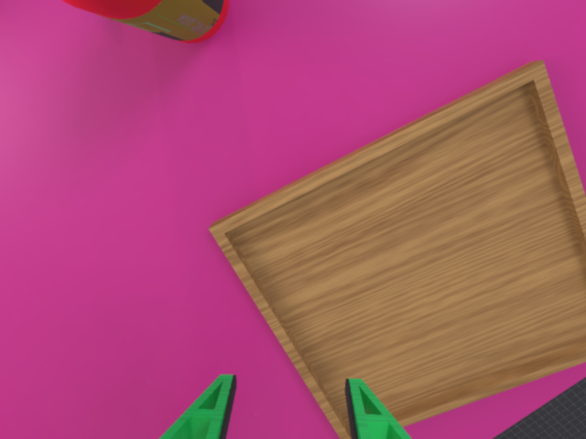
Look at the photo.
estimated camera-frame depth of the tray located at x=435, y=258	10.7 inches.
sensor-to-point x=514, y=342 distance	11.5 inches.
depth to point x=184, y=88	9.7 inches.
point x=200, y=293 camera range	11.5 inches.
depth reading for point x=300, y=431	13.1 inches.
